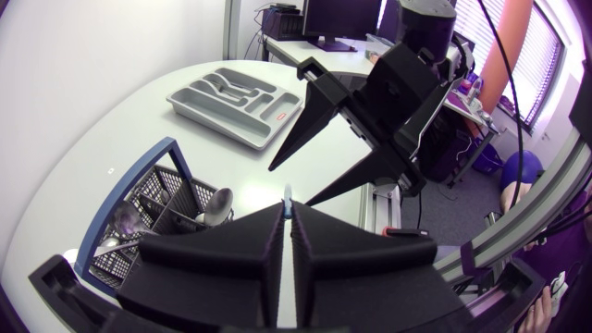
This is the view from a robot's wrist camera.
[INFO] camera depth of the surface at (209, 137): 0.55 meters
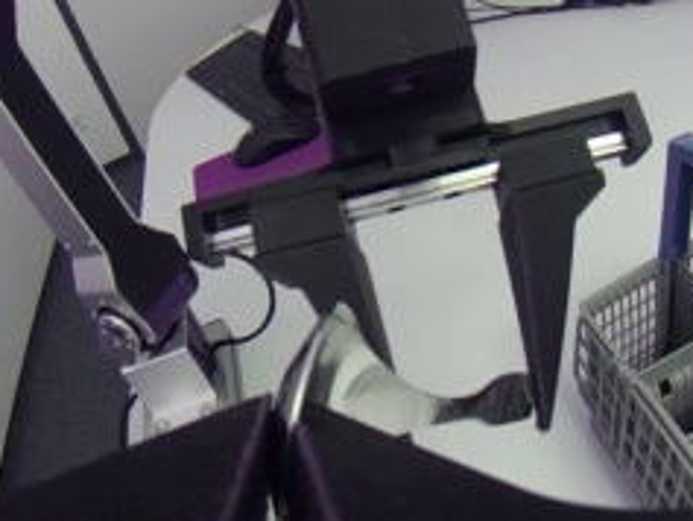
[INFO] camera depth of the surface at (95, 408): 1.74 meters
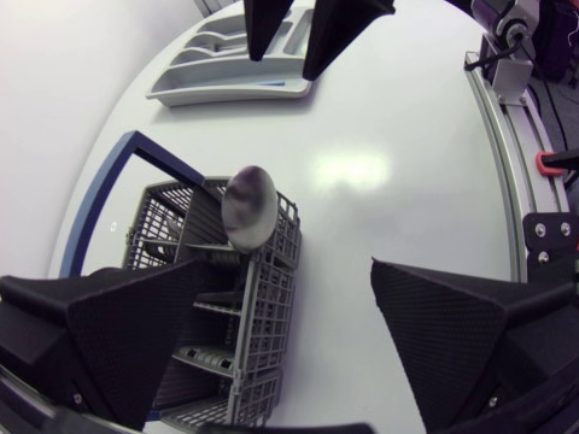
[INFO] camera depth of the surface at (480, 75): 0.28 meters
